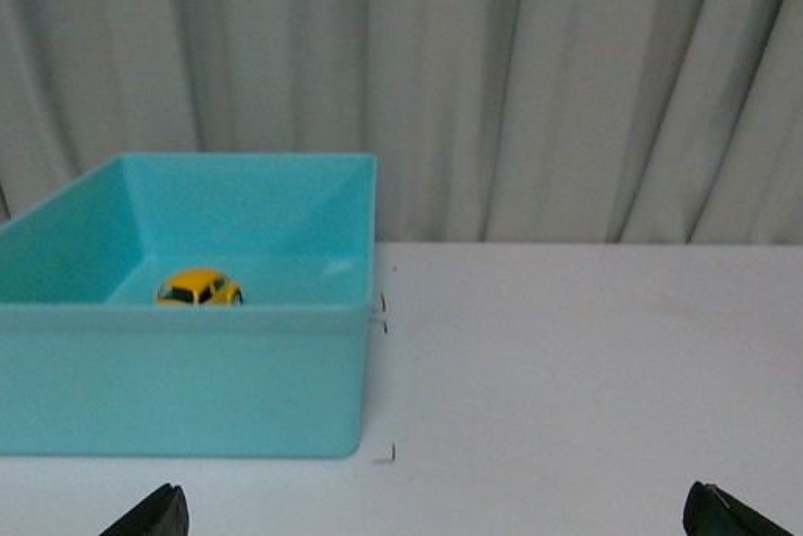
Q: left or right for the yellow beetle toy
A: Left.
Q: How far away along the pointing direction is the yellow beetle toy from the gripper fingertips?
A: 382 millimetres.
